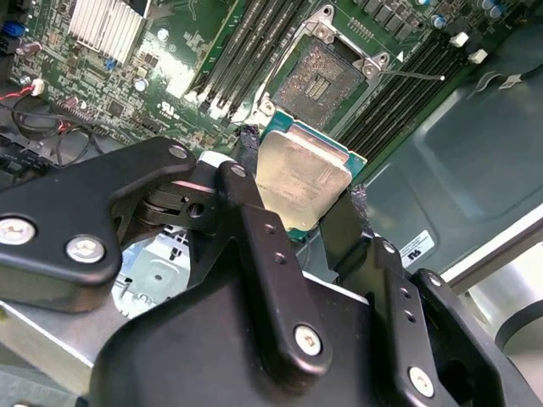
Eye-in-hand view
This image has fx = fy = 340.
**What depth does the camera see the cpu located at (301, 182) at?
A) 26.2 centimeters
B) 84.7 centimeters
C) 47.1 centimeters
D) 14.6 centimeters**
D

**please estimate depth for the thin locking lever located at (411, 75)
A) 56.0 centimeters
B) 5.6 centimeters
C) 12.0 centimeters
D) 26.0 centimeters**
D

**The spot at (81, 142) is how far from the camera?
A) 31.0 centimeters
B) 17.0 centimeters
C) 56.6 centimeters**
A

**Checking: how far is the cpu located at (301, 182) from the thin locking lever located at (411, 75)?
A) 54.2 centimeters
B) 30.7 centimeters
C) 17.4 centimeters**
C

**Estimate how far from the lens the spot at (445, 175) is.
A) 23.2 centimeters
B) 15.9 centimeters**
A

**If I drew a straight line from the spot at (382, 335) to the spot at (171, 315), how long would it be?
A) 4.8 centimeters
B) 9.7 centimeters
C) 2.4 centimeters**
A

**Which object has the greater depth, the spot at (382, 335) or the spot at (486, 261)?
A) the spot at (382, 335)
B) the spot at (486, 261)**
B

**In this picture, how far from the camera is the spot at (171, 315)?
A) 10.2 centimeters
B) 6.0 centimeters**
B

